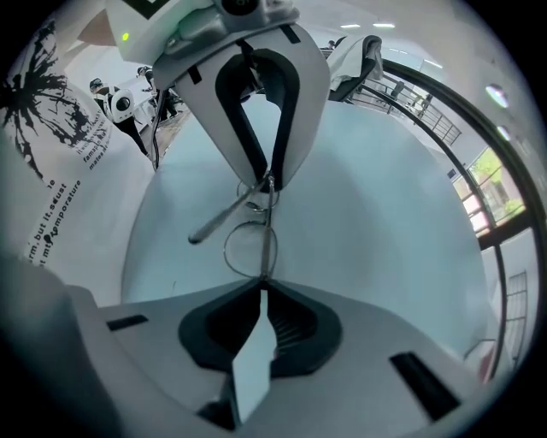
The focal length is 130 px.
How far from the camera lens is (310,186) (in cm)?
16.5

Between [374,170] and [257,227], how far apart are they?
0.713 ft

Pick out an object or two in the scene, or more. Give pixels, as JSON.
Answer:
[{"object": "glasses", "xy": [247, 251]}]

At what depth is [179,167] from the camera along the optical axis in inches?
7.93

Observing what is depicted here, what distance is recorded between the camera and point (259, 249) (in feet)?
0.441

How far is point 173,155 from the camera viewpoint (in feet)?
0.725

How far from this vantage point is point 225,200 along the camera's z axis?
163mm

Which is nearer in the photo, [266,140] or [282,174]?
[282,174]

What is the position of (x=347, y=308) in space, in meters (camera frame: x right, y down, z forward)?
(0.089, 0.101, 0.113)

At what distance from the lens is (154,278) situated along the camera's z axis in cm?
12.1

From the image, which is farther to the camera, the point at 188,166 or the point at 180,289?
the point at 188,166

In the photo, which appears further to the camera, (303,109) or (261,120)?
(261,120)

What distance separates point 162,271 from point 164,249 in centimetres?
2.8

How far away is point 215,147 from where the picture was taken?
0.708 ft

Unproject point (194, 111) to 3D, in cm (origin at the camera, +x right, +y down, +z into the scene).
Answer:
(-5.3, -7.7, 7.0)

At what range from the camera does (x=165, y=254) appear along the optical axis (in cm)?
13.5

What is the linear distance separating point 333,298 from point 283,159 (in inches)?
5.80

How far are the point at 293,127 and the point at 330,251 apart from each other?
121 millimetres
